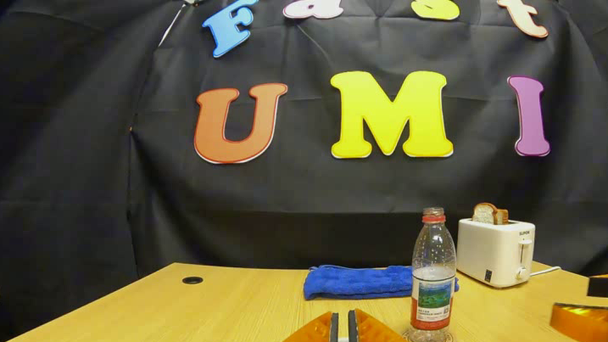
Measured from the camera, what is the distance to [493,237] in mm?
427

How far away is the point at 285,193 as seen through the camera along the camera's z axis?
711 mm

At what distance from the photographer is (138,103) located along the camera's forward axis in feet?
2.752

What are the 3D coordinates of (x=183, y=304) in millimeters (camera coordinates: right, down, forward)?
(-242, 272, 421)

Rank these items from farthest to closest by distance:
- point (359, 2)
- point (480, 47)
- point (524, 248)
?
point (359, 2)
point (480, 47)
point (524, 248)

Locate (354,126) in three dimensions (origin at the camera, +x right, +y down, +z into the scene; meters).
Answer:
(0.134, -0.140, 0.714)

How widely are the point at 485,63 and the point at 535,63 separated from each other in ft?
0.657

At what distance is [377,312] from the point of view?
0.393m

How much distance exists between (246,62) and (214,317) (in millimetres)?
853

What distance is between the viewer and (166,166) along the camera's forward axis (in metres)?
0.796

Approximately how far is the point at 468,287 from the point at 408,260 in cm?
20.2

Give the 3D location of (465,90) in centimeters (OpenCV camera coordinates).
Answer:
(44.9, -28.3, 65.4)

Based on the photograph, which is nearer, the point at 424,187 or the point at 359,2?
the point at 424,187

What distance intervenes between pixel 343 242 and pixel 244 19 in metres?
0.995

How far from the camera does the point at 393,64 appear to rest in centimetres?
72.7

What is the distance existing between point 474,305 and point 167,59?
126.4 centimetres

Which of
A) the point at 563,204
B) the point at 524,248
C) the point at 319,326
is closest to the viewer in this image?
the point at 319,326

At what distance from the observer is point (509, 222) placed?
47.4 centimetres

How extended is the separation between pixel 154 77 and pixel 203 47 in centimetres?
22.3

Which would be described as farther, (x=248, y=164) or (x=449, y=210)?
(x=248, y=164)

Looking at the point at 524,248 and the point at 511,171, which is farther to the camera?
the point at 511,171

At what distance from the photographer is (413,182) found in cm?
65.0

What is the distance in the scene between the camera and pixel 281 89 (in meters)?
0.798
